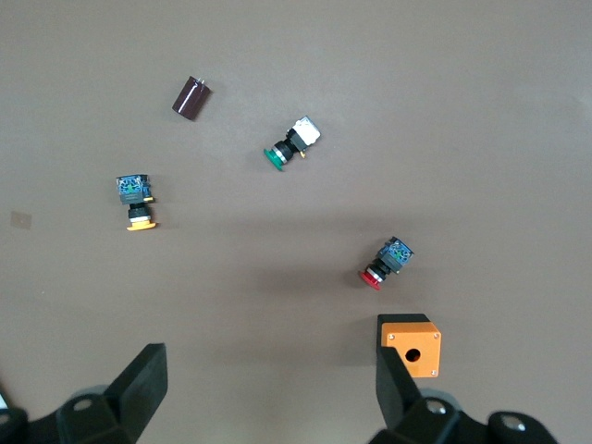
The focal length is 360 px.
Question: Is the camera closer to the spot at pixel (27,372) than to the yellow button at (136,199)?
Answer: nope

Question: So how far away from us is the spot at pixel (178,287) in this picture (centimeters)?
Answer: approximately 55.6cm

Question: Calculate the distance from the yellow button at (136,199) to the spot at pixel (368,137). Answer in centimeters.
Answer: approximately 34.0cm

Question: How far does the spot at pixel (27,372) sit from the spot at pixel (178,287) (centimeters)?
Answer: approximately 29.6cm

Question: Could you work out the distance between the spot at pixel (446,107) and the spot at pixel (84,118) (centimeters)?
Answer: approximately 51.6cm

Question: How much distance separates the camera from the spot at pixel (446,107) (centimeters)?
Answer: approximately 50.7cm

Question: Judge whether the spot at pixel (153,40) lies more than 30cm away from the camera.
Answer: yep

